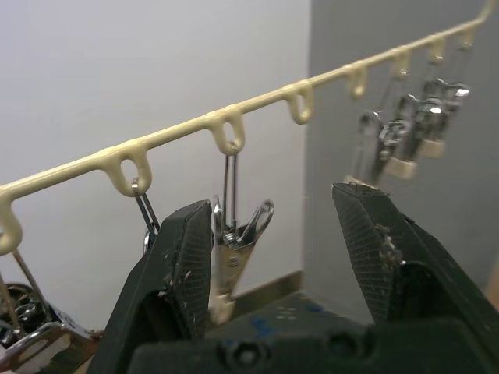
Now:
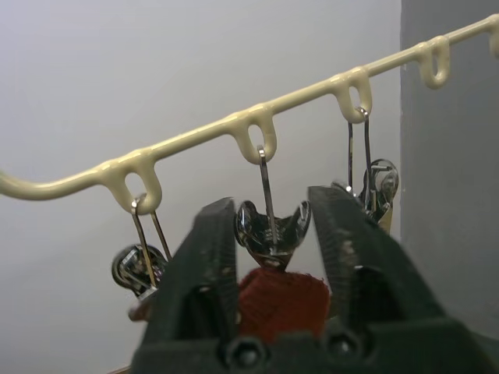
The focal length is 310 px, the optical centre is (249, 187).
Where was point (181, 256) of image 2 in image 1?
on the gripper
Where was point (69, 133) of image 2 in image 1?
out of view
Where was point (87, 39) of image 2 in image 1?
out of view
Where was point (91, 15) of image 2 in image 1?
out of view
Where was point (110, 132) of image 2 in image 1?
out of view
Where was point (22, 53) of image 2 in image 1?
out of view
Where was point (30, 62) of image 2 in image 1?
out of view
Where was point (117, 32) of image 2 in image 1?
out of view
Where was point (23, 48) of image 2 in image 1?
out of view
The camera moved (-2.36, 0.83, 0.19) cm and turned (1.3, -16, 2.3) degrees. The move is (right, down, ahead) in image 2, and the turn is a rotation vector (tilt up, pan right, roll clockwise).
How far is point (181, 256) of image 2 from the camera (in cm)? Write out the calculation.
In image 1: it moves with the camera, so can't triangulate
Estimated depth ≈ 7.4 cm
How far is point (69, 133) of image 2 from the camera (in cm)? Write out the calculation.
In image 1: out of view, so can't triangulate
Estimated depth ≈ 53.0 cm
